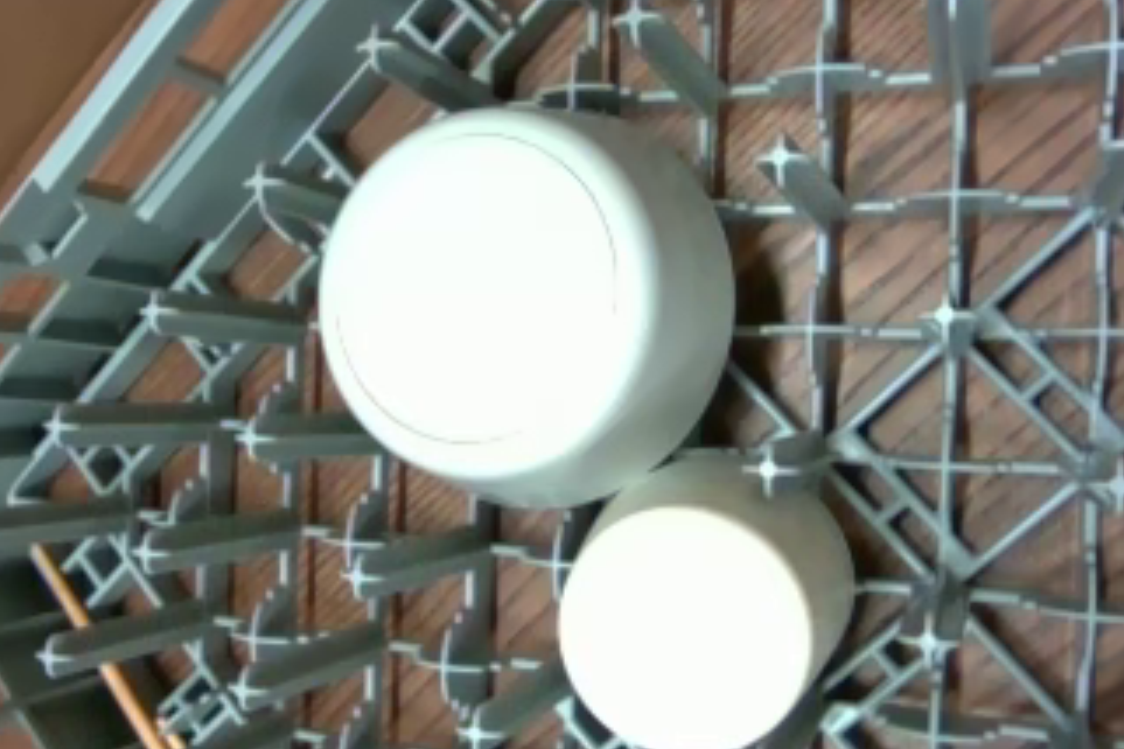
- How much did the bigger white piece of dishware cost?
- Can't tell from the photo.
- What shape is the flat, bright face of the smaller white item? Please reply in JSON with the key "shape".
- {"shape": "round"}
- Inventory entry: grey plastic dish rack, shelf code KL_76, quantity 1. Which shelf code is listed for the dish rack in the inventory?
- The listed shelf code is KL_76.
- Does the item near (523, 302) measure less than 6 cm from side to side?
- nope
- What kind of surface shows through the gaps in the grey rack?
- Brown, wood-look surface
